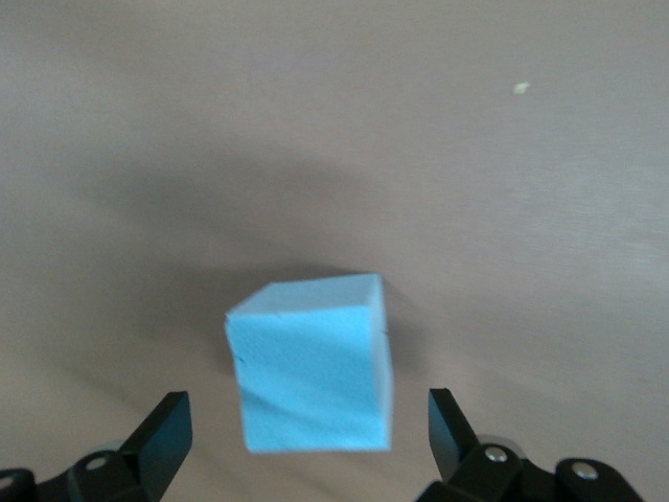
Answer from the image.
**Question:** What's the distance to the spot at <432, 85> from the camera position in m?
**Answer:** 0.190m

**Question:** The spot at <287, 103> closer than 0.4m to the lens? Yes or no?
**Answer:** Yes

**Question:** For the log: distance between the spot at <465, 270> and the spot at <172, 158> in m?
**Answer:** 0.161m

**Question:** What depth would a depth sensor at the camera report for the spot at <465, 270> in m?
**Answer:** 0.200m

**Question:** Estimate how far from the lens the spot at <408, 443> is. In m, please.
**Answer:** 0.218m

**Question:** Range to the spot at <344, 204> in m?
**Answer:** 0.204m

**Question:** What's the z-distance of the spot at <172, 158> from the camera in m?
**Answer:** 0.212m

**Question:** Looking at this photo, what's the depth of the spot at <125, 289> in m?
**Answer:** 0.227m

